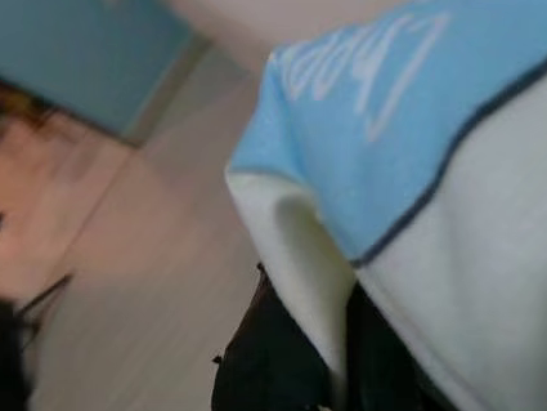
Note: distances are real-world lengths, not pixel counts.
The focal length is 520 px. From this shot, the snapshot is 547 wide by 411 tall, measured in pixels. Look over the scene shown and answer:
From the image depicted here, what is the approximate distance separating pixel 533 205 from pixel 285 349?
33 millimetres

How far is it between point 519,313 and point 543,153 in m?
0.017

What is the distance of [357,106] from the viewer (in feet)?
0.219

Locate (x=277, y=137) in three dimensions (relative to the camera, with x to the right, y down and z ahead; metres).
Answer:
(0.000, -0.010, 0.077)

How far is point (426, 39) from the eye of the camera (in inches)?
2.55

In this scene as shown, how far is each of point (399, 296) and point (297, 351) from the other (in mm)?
14

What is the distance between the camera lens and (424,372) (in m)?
0.062

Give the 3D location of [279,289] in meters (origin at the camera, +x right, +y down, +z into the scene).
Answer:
(0.001, 0.011, 0.070)

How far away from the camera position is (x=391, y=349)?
2.48 inches

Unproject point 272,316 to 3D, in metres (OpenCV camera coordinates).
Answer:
(0.000, 0.015, 0.069)

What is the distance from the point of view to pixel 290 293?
0.224ft

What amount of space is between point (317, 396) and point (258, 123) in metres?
0.044

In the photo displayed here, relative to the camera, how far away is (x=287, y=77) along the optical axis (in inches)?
3.26

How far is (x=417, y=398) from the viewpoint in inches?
2.41

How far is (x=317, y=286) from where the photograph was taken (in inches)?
2.69

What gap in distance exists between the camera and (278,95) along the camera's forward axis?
8.4 cm
